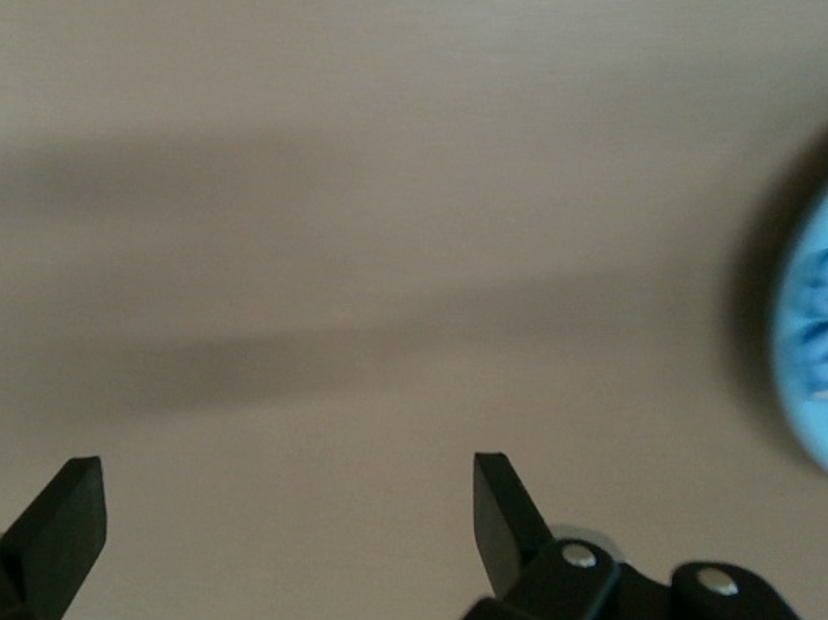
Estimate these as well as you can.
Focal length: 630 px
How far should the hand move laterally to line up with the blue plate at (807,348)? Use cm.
right by 21.8 cm
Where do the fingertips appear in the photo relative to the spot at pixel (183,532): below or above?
above
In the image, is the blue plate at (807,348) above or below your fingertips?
above
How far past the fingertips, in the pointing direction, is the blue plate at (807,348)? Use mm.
103 mm
